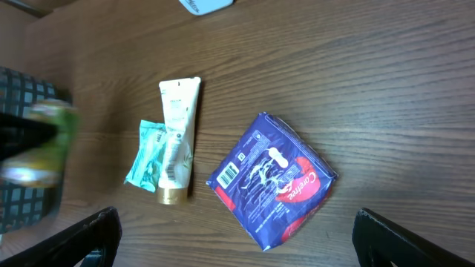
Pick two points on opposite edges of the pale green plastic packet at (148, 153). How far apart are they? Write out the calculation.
Physical span ≈ 11.9 cm
Endpoints: (140, 187), (157, 123)
Span in pixels = √((157 - 140)² + (187 - 123)²) = 66 px
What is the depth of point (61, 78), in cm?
67.5
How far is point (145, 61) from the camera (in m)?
0.507
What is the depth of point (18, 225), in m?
0.529
